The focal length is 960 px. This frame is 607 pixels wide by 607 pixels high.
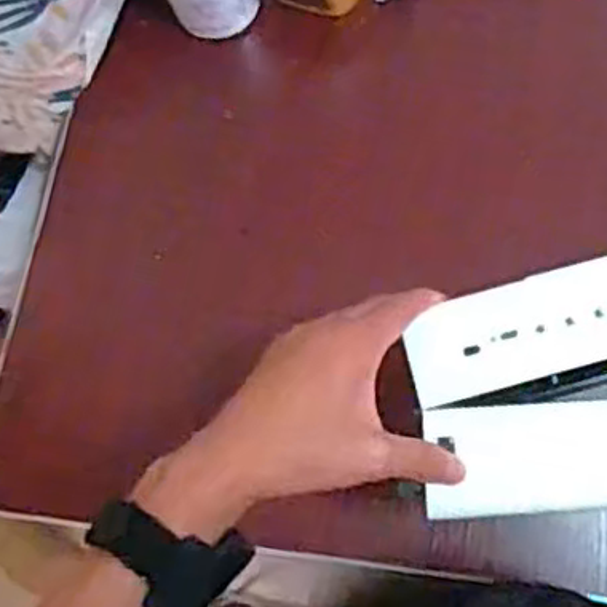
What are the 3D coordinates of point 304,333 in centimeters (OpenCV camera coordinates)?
(0.1, 1.4, 50.3)

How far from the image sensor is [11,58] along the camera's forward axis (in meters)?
0.73

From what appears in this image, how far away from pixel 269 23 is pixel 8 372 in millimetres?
338

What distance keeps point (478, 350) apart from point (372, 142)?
1.068 ft

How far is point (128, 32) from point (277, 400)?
1.374 feet

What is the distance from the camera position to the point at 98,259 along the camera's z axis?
30.90 inches

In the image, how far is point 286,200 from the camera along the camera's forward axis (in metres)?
0.82

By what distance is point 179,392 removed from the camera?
0.81 meters

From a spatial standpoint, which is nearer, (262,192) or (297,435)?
(297,435)

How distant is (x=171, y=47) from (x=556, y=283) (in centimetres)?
40.6

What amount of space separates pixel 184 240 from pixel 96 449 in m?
0.17

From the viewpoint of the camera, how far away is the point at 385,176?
2.668 feet

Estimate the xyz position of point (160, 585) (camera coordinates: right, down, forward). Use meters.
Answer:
(-0.067, 0.135, 0.509)

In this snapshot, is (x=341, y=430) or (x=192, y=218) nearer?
(x=341, y=430)

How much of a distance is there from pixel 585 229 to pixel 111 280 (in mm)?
394

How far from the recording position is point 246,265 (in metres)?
0.81

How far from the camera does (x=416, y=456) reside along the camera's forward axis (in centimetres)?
49.5

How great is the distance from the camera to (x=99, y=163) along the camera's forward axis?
777 millimetres

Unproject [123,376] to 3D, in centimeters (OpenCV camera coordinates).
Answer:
(-13.8, 5.4, 79.5)

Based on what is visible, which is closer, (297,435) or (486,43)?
(297,435)

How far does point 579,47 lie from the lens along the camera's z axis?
76.9cm
